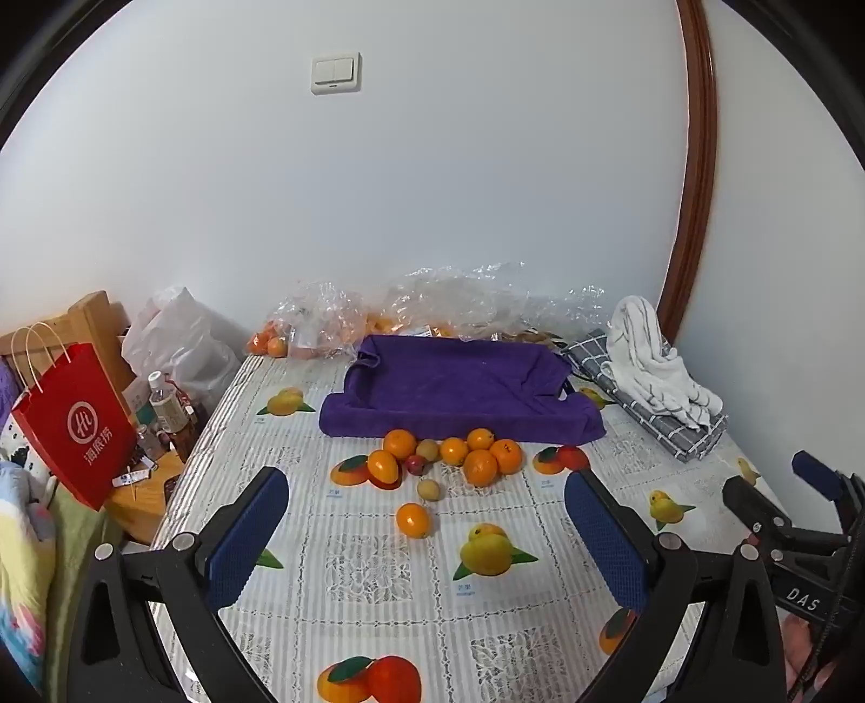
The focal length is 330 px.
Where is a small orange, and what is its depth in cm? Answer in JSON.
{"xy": [481, 467], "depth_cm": 35.0}
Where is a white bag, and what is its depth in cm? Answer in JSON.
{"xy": [169, 338], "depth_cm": 47.7}
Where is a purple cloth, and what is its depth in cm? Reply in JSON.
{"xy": [437, 389], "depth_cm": 50.8}
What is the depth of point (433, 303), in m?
0.625
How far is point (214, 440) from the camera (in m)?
0.385
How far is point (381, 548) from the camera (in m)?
0.288
